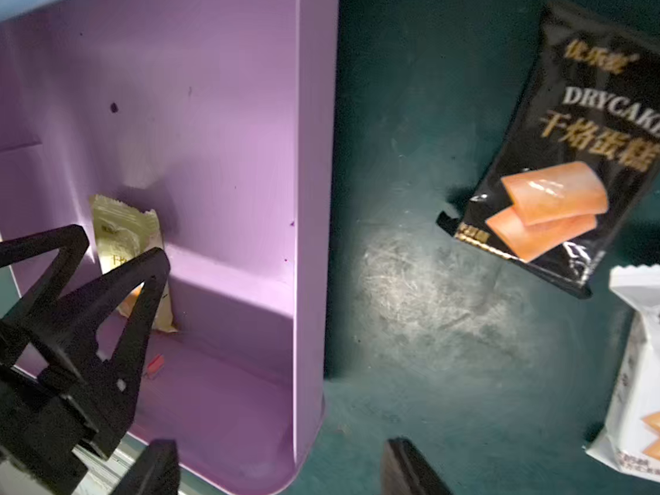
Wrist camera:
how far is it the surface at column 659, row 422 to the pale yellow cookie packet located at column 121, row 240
roughly 241 millimetres
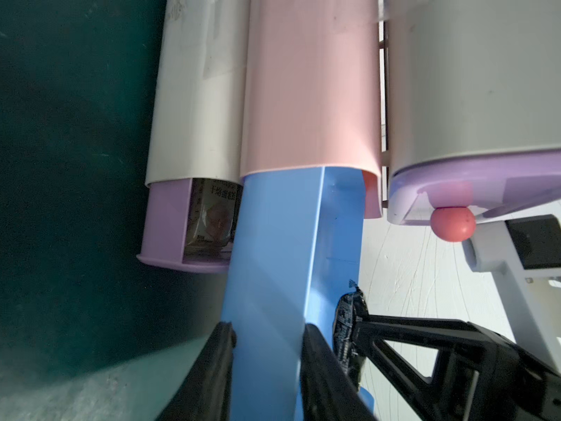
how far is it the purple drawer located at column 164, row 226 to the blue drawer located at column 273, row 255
roughly 66 millimetres
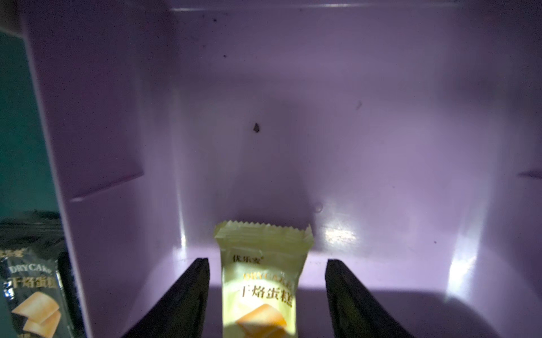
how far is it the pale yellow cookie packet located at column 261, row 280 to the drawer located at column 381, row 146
roughly 93 millimetres
